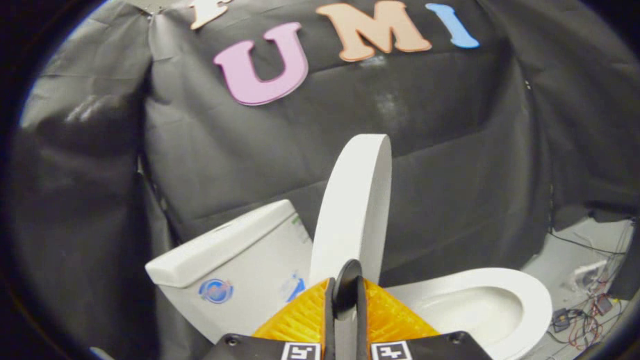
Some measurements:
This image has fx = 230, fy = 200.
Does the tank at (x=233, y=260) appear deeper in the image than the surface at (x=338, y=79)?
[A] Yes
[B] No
B
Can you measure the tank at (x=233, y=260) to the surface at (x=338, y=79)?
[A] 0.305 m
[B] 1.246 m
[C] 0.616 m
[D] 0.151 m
C
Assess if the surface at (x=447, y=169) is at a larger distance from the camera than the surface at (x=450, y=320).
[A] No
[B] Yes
B
